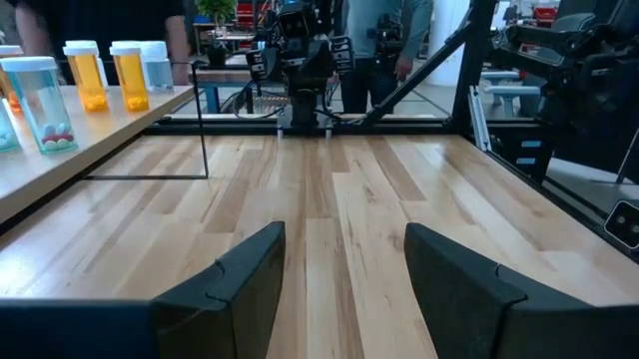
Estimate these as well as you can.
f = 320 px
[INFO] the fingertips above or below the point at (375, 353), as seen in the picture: above
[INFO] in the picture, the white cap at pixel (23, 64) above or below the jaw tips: above
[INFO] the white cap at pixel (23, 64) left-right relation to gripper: left
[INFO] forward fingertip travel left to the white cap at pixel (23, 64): 113 mm
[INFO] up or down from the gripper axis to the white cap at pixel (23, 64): up
